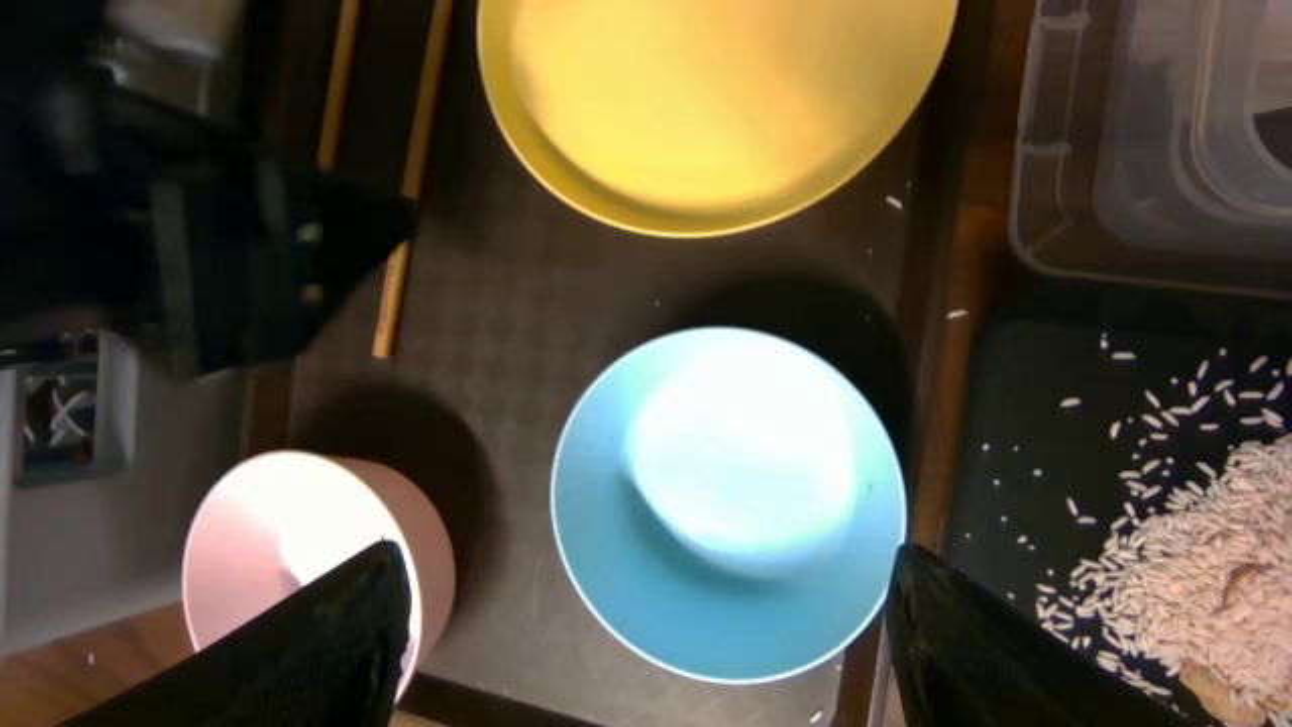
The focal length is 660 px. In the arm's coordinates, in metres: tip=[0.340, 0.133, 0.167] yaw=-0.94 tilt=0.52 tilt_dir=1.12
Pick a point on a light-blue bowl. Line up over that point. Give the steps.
Light-blue bowl: pixel (733, 629)
Where the gripper would land: (754, 460)
Error right in the image ≈ -0.006 m
Error up in the image ≈ -0.061 m
Image right, in the arm's axes = (cos(yaw), sin(yaw)) = (cos(-0.94), sin(-0.94)) = (0.590, -0.808)
Image up, in the arm's axes = (-sin(yaw), cos(yaw)) = (0.808, 0.590)
Move = error right × image right + error up × image up = -0.006 × (0.590, -0.808) + (-0.061) × (0.808, 0.590) = (-0.053, -0.031) m
Target = tip + move = (0.340, 0.133) + (-0.053, -0.031) = (0.287, 0.102) m
Distance to move = √((-0.053)² + (-0.031)²) = 0.061 m
Lined up before the move (within 0.02 m)? 0.061 ≥ 0.02, so no
